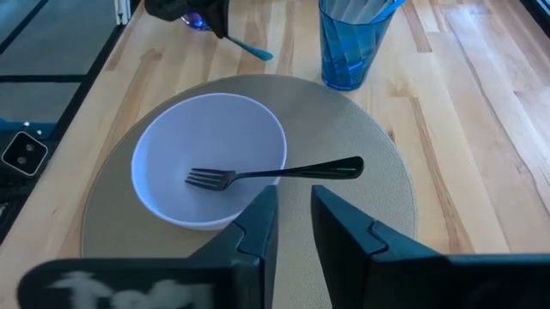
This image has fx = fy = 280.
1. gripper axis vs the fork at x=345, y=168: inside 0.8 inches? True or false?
False.
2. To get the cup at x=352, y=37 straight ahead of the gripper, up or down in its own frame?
Up.
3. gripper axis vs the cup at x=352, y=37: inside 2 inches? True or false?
False.
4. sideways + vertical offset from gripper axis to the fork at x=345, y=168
Right: 1.6 inches; down: 1.1 inches.
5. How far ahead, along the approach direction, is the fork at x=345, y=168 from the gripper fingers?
3.6 inches.
